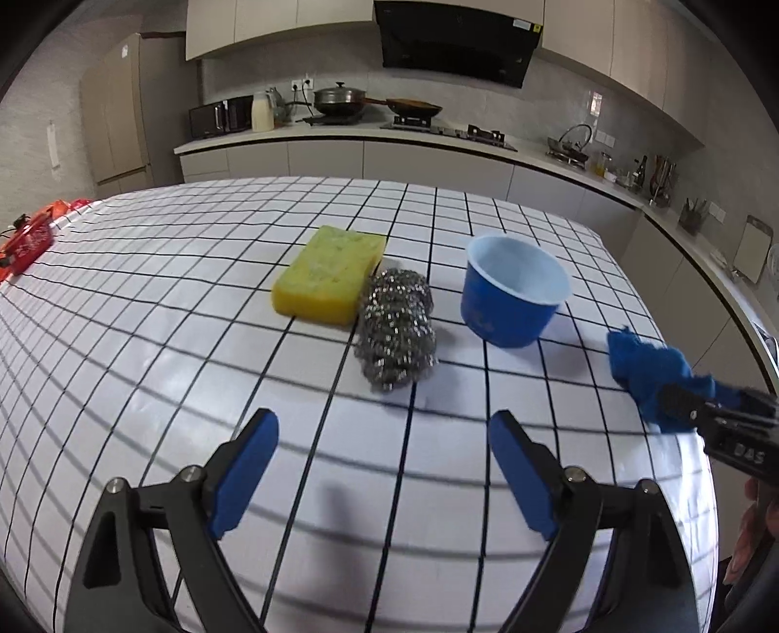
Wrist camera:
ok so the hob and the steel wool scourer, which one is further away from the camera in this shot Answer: The hob.
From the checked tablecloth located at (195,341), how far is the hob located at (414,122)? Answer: Roughly 167.4 cm.
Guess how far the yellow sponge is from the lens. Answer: Roughly 20.6 cm.
